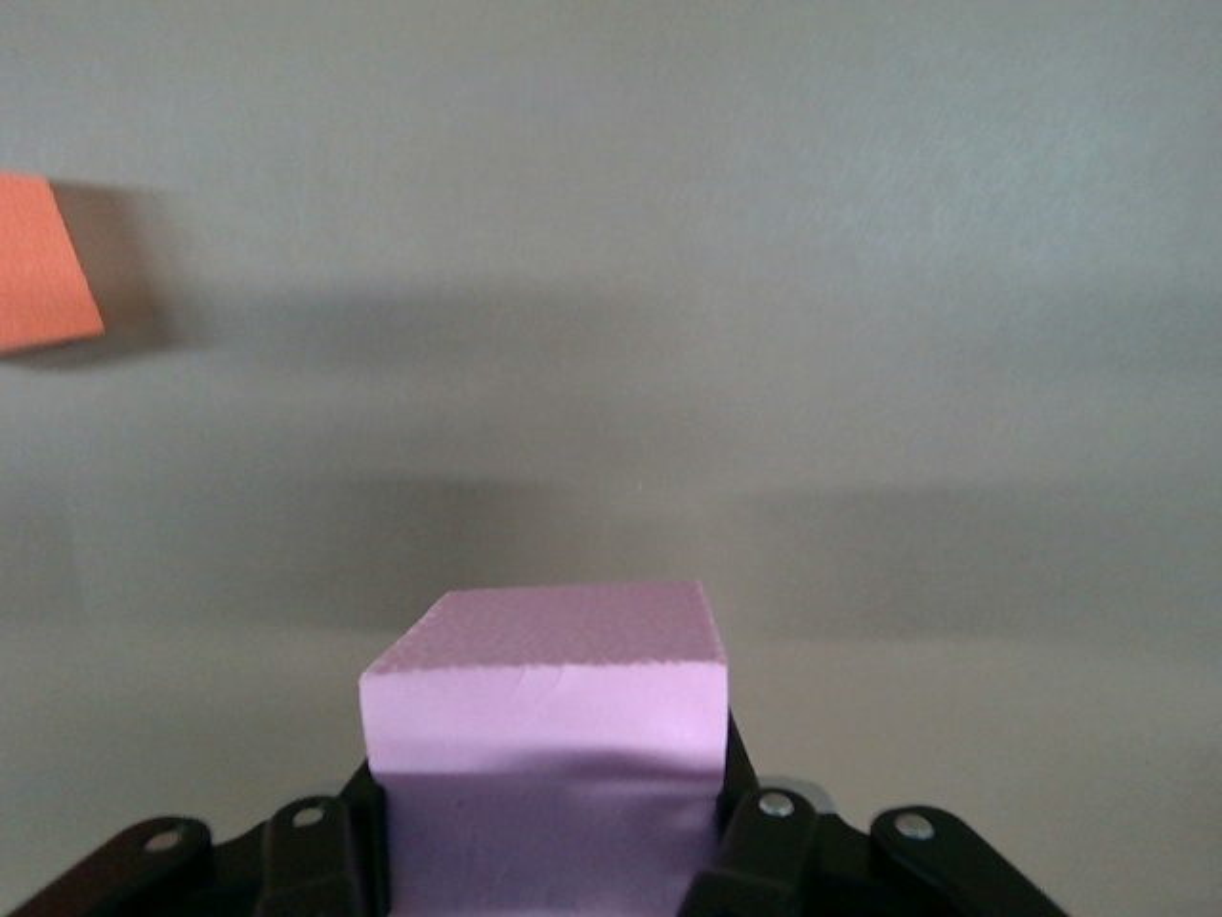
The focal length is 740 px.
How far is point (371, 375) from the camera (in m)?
0.292
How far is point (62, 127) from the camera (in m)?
0.274
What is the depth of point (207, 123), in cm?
27.0
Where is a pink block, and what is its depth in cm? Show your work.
Pixel: (545, 725)
Edges: (367, 749), (724, 749)
Apparent size = 724 − 367 = 357 px
True size ≈ 5.7 cm
Distance from the camera = focal length × true size ÷ apparent size = 740 × 5.7 ÷ 357 = 11.8 cm
